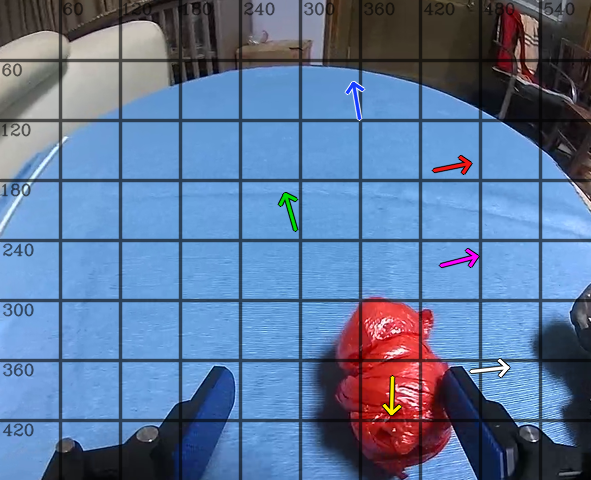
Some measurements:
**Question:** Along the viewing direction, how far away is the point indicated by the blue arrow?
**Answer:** 0.481 meters

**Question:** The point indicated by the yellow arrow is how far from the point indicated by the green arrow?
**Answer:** 0.197 meters

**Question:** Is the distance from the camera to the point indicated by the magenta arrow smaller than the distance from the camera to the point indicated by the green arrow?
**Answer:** Yes

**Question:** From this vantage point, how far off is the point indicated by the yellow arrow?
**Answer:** 0.096 meters

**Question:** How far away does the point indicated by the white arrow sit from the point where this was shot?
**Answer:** 0.145 meters

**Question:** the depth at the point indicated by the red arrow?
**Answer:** 0.300 meters

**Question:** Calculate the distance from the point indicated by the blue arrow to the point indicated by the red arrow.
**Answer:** 0.274 meters

